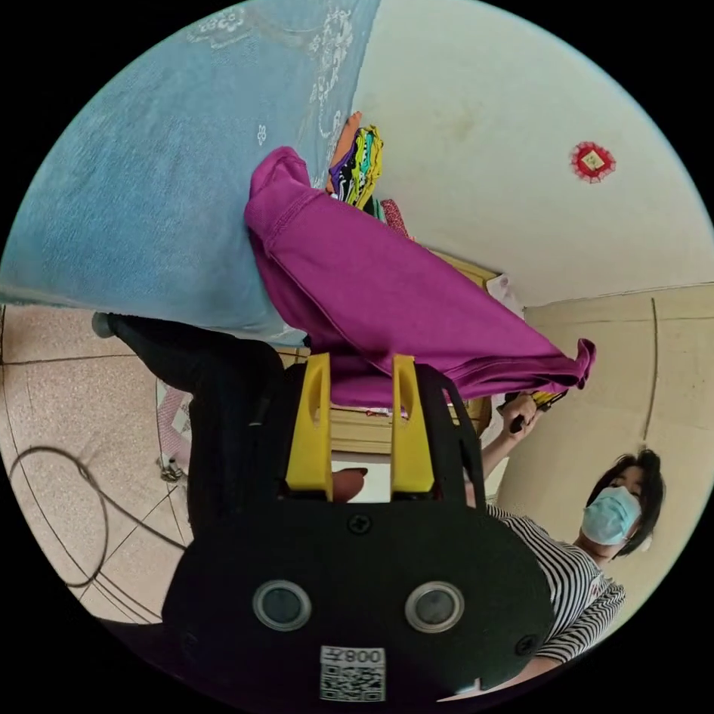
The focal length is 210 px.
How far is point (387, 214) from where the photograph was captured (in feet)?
4.414

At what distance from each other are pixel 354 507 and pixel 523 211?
190.3cm

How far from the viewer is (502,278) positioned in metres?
1.914

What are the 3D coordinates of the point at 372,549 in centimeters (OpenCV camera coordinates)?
(0.4, 4.8, 4.0)

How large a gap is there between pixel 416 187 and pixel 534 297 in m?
2.080

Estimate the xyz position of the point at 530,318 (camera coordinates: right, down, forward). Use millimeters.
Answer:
(2450, -565, 2375)

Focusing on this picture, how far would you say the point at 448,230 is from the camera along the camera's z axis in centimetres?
157.8

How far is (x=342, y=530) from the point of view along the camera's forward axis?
44 millimetres

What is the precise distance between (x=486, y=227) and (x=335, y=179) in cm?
136.2

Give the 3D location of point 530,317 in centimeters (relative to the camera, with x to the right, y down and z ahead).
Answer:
(245.6, -57.7, 237.9)

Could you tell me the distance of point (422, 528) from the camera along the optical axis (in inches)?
1.72

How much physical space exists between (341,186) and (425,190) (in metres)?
0.862

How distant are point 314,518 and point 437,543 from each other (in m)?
0.034

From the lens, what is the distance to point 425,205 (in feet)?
4.472

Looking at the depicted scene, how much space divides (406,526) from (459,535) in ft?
0.053

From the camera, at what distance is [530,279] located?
178.6 cm

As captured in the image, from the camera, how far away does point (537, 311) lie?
2288 millimetres

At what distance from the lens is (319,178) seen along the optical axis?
1.837 feet
